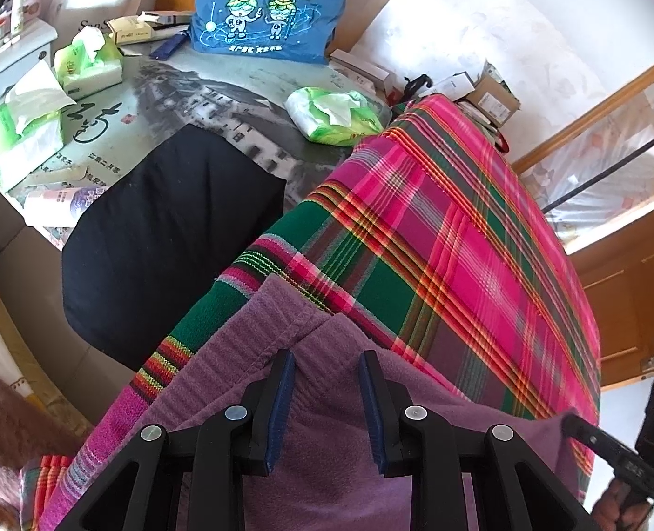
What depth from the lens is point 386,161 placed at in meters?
0.235

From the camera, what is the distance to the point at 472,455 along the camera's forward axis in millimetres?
60

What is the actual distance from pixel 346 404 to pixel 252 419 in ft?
0.195

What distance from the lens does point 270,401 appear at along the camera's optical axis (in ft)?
0.270

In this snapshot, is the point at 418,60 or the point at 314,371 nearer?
the point at 314,371

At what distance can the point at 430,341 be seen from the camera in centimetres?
18.0

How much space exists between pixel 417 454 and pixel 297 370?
0.225ft

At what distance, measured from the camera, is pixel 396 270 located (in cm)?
18.9

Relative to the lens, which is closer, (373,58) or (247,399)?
(247,399)

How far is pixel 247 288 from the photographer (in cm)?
13.8

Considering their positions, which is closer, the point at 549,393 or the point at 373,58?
the point at 549,393

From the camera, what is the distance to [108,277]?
184 mm

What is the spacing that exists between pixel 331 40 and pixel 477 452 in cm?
66.2

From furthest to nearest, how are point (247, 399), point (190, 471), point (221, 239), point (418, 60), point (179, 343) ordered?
point (418, 60) → point (221, 239) → point (179, 343) → point (247, 399) → point (190, 471)

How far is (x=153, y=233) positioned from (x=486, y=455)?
0.841 ft

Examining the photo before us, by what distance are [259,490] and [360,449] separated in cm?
5.2

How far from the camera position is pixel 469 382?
0.184m

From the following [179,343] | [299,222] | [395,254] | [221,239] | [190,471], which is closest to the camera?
[190,471]

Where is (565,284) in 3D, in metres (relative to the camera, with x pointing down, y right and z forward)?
(0.027, 0.452, 0.407)

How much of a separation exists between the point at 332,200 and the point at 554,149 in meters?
1.379

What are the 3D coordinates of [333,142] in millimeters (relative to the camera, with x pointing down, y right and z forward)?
(-176, 9, 386)

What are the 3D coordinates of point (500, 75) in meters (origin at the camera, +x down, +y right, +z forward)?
(-0.831, 0.728, 0.859)

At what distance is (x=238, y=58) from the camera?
40.3cm
